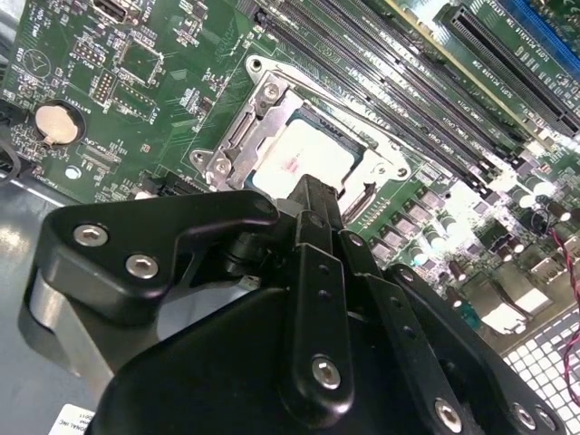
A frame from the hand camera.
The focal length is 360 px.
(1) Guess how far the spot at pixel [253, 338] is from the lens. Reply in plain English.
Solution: The camera is 7.1 cm from the spot at pixel [253, 338].
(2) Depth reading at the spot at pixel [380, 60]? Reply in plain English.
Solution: Approximately 16.8 cm.
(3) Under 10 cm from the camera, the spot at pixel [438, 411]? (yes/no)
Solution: Yes.
